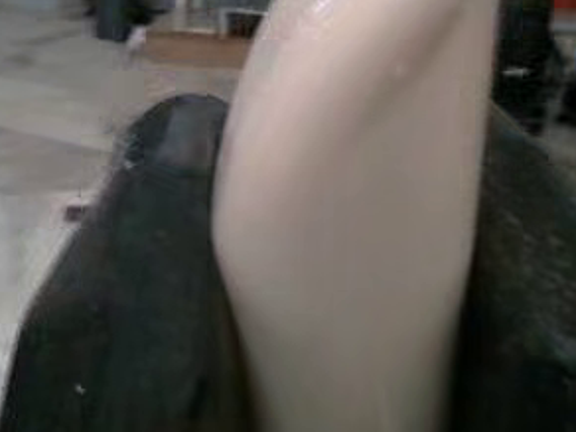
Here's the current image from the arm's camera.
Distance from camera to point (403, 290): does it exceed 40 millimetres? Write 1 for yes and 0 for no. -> 1
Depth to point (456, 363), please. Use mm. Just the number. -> 68
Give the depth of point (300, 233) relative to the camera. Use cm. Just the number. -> 6.1
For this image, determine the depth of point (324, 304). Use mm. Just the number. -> 63
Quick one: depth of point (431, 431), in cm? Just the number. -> 7.1
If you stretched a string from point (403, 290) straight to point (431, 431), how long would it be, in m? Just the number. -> 0.015
